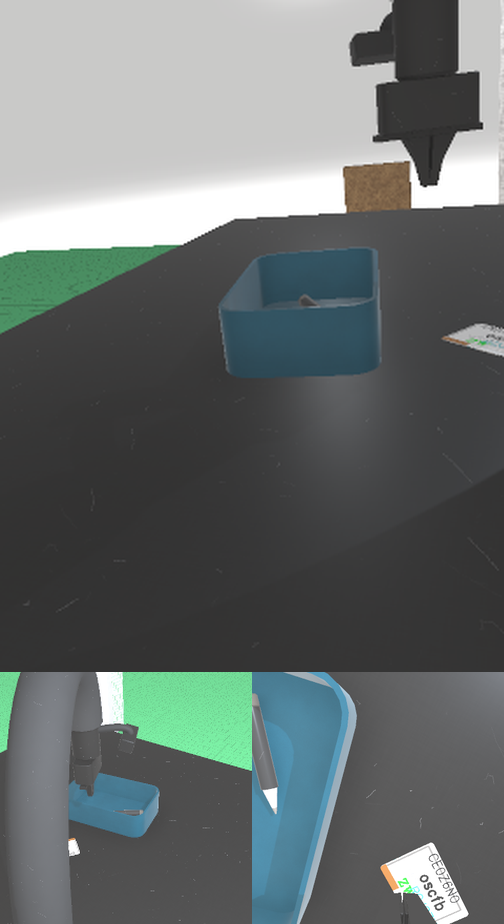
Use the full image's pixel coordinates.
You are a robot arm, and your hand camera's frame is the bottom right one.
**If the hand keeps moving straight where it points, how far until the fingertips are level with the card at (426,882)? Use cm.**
~13.1 centimeters

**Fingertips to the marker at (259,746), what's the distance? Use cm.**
~16.6 centimeters

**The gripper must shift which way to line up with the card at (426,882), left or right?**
Right

